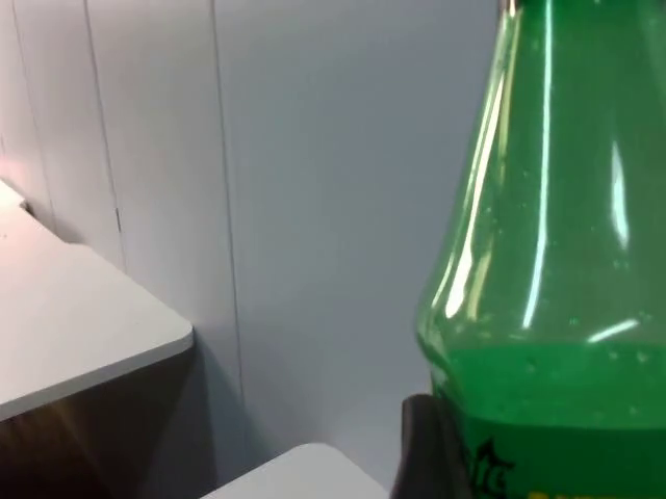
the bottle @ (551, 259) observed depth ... 9.2cm
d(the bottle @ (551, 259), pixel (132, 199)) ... 98.6cm
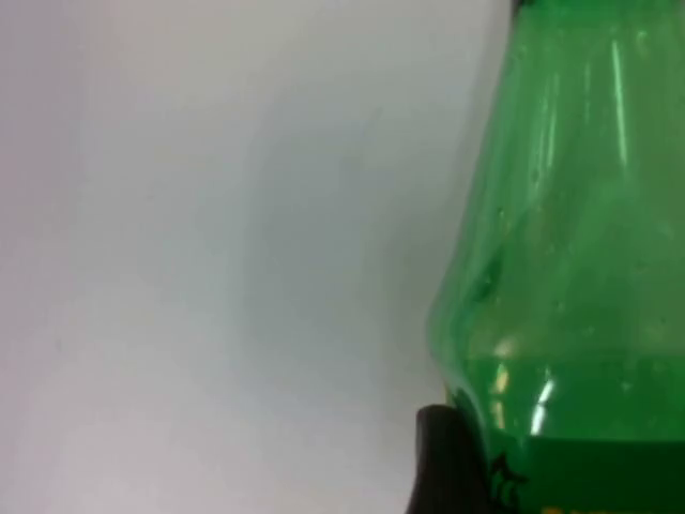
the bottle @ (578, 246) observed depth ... 14.5cm
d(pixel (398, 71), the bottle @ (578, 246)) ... 5.8cm
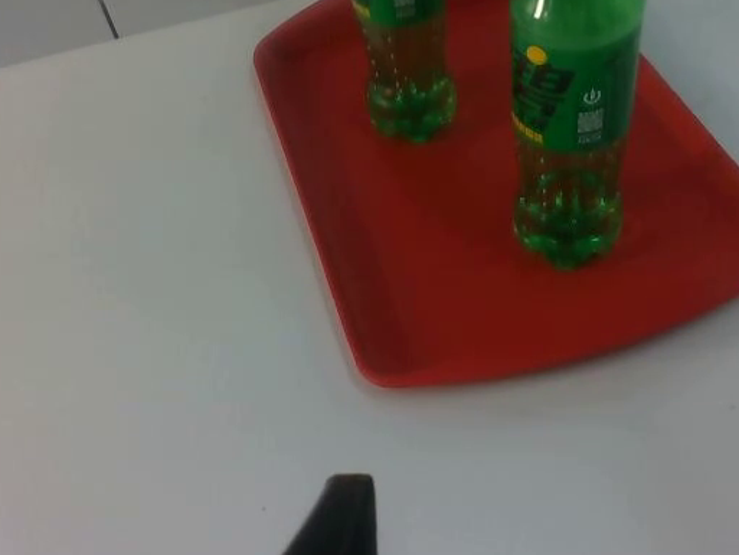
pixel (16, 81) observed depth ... 70.8cm
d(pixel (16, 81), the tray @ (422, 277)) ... 39.1cm
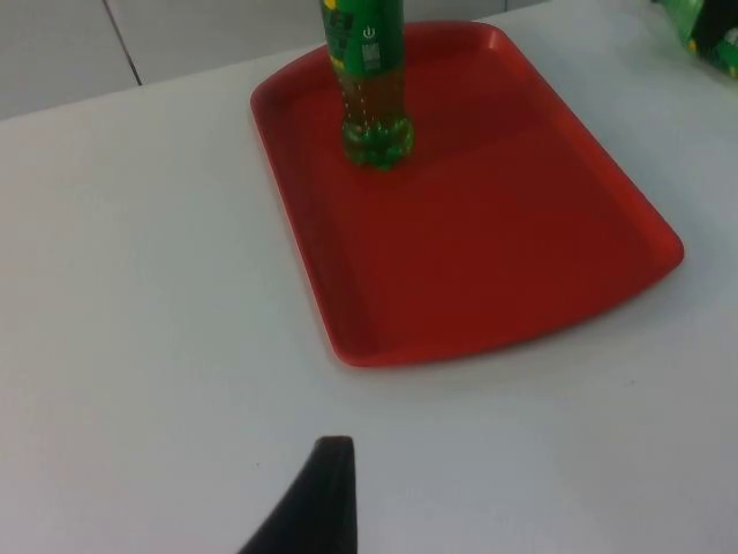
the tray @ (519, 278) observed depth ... 50.8cm
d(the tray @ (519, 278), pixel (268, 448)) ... 21.2cm
